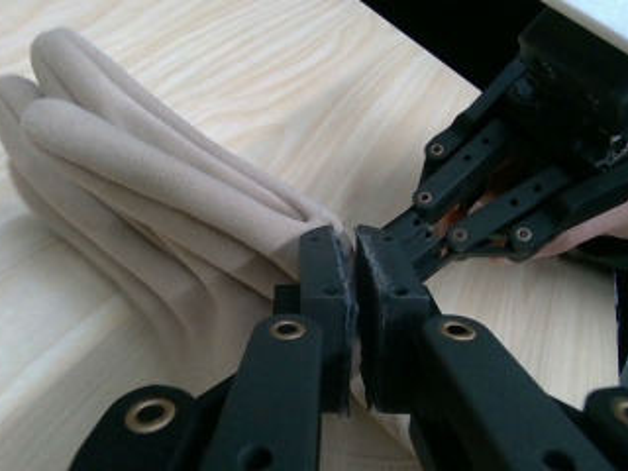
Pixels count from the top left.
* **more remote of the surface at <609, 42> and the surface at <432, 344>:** the surface at <609, 42>
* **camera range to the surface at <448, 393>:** 6 centimetres
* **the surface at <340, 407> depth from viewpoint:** 8 centimetres
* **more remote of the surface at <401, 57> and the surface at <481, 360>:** the surface at <401, 57>
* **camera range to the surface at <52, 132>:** 10 centimetres
